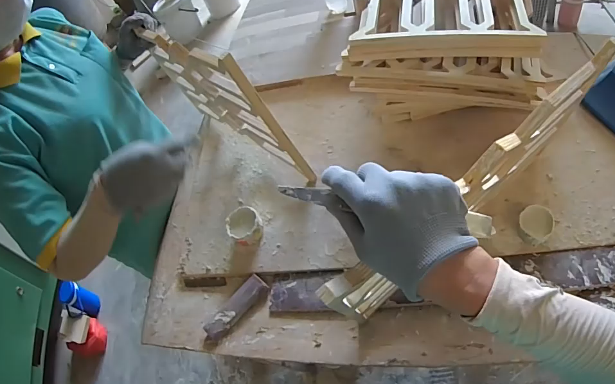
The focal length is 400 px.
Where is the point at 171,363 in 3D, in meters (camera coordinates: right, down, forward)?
(-0.654, 0.715, 1.573)

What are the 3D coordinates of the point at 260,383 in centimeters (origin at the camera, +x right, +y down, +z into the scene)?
(-22.4, 72.1, 140.5)

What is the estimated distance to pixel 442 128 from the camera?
28.83 inches

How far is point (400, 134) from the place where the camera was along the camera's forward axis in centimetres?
73.8

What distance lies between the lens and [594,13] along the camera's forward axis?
1700 mm

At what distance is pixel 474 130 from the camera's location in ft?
2.350

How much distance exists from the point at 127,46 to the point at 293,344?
0.686 metres

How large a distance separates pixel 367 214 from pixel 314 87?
0.638m

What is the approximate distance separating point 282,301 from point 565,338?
48.6 cm

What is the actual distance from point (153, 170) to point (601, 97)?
80.8 centimetres

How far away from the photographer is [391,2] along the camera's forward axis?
72.0 cm

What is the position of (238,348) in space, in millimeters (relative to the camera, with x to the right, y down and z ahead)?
(-130, 256, 629)

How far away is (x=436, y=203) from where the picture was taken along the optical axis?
284mm

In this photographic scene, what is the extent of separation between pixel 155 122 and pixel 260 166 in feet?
0.875

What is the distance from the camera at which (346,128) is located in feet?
2.598

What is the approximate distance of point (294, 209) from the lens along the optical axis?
742 mm

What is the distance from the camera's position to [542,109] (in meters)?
0.355

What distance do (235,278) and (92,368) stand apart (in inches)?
58.83
